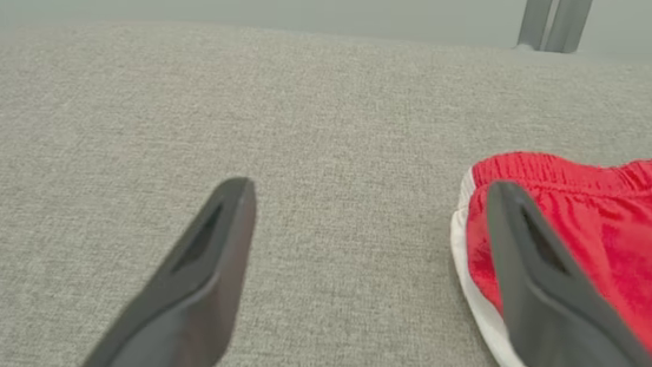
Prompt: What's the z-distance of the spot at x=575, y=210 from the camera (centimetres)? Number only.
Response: 22.0

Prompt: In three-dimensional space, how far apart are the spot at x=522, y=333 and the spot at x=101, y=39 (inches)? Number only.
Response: 16.2

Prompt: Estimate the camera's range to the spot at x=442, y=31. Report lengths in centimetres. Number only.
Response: 74.3

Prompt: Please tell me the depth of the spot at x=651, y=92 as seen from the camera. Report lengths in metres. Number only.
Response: 0.372

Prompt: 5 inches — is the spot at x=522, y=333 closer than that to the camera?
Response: Yep.

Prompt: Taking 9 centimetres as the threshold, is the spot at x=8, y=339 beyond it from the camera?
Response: Yep.

